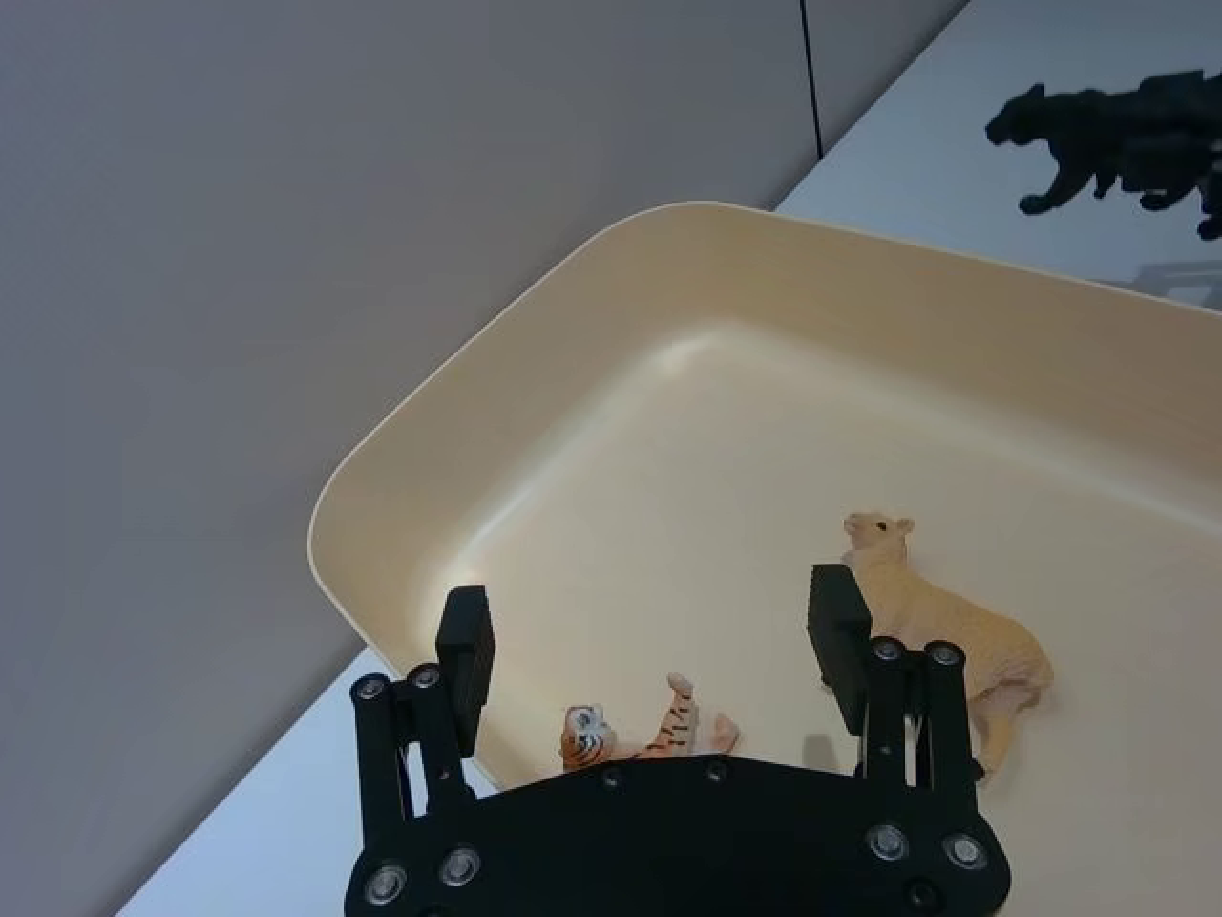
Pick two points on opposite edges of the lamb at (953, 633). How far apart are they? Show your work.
Physical span ≈ 8.6 cm
Edge pixels: (857, 513), (1019, 716)
Span in pixels = √((1019 − 857)² + (716 − 513)²) = 260 px
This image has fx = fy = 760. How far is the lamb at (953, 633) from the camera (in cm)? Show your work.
Depth = focal length × physical span / span in pixels = 760 × 8.6 / 260 = 25.1 cm
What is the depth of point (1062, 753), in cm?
24.4
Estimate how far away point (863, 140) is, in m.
0.523
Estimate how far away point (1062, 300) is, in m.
0.265
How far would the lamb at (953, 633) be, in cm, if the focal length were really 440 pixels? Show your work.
Depth = focal length × physical span / span in pixels = 440 × 8.6 / 260 = 14.6 cm
